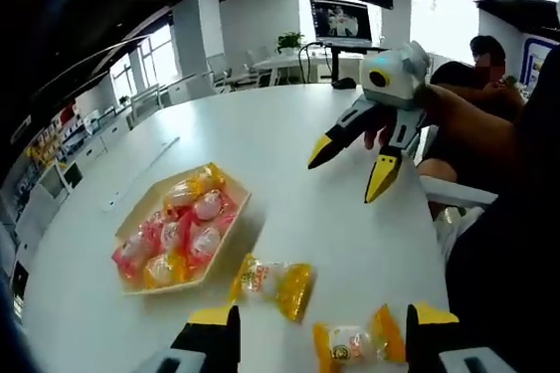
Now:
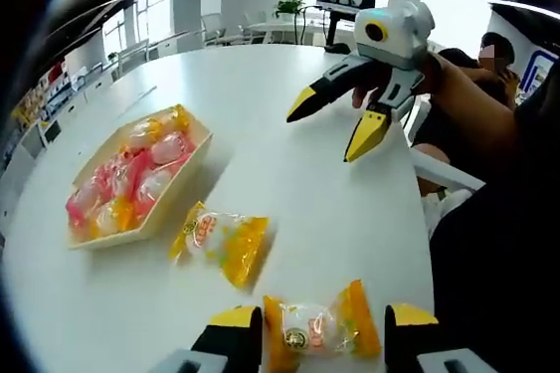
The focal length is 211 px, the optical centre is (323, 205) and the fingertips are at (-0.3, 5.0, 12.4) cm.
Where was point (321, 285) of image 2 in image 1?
[357, 311]
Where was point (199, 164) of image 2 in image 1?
[241, 219]
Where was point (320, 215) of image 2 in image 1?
[350, 255]
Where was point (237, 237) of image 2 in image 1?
[286, 281]
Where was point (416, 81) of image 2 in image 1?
[419, 119]
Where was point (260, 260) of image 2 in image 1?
[306, 297]
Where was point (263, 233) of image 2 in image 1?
[307, 276]
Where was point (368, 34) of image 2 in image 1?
[372, 81]
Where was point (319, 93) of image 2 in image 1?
[335, 141]
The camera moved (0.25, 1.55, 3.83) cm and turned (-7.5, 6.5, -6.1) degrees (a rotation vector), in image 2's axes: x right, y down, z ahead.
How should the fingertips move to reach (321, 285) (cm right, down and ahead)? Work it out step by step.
Match in image 1: (357, 311)
Lens distortion: too large to triangulate
Estimated depth ~ 13.6 cm
Right of the camera ~ -0.1 cm
Down from the camera ~ 5.5 cm
From the fingertips = (right, down, depth) - fingertips = (-0.1, 5.5, 13.6) - (-0.3, 5.0, 12.4) = (0.2, 0.5, 1.2) cm
Between the fingers? maybe
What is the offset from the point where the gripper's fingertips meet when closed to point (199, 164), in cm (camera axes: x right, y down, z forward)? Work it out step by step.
Match in image 1: (241, 219)
Lens distortion: too large to triangulate
Estimated depth ~ 17.6 cm
Right of the camera ~ -12.0 cm
Down from the camera ~ -4.0 cm
From the fingertips = (right, down, depth) - fingertips = (-12.0, -4.0, 17.6) - (-0.3, 5.0, 12.4) = (-11.7, -9.0, 5.2) cm
Between the fingers? no
